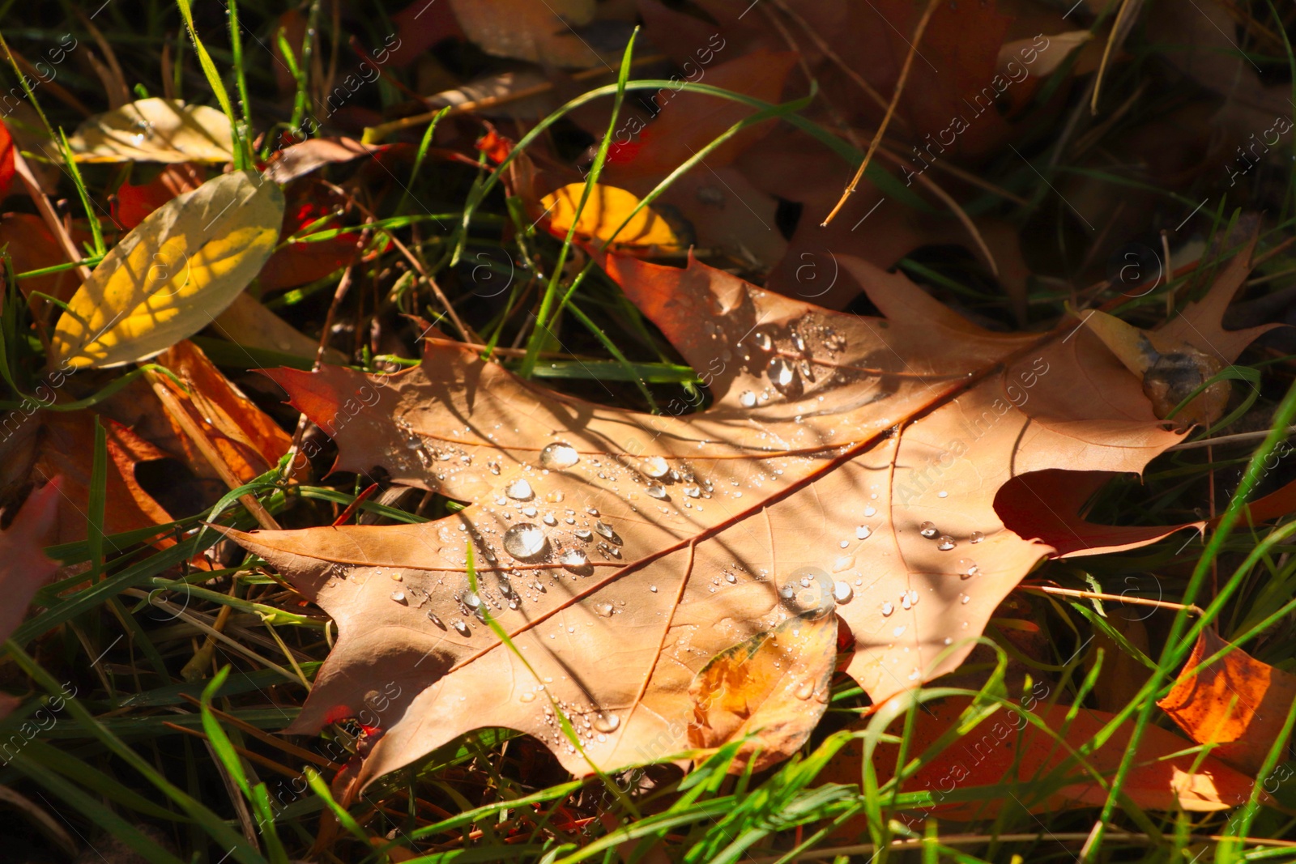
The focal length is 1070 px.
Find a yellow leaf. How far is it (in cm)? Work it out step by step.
Pixel: (172, 272)
Endpoints: (53, 360), (276, 187)
Span in the image = sqrt((276 - 53)**2 + (360 - 187)**2) = 282 px
Actual span ~ 5.0 cm
Depth = focal length * actual span / span in the image = 1070 * 5.0 / 282 = 19.0 cm
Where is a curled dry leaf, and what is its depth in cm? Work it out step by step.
Pixel: (697, 512)
Endpoints: (301, 589), (1218, 333)
Span in the image = sqrt((1218 - 301)**2 + (589 - 333)**2) = 952 px
Actual span ~ 15.3 cm
Depth = focal length * actual span / span in the image = 1070 * 15.3 / 952 = 17.2 cm
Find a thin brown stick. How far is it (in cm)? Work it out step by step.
Pixel: (1111, 597)
Endpoints: (1017, 585), (1204, 611)
Span in the image = sqrt((1204 - 1017)**2 + (611 - 585)**2) = 189 px
Actual span ~ 3.0 cm
Depth = focal length * actual span / span in the image = 1070 * 3.0 / 189 = 17.0 cm
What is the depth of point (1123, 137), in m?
0.229
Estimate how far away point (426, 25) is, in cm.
22.9
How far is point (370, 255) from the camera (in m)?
0.218
